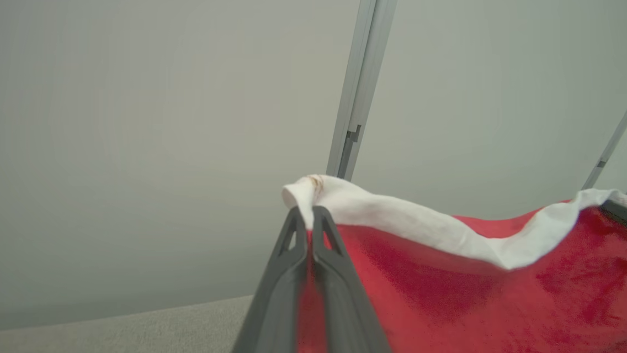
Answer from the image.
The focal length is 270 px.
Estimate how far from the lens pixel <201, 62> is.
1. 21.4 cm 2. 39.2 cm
2

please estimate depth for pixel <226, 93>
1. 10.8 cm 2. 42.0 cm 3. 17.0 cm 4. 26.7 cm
2

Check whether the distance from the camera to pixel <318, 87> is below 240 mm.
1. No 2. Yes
1

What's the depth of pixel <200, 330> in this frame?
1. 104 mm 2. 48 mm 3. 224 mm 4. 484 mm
3

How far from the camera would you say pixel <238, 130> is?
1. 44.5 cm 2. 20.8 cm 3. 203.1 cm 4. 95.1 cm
1

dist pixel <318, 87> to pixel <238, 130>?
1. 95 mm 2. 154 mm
2

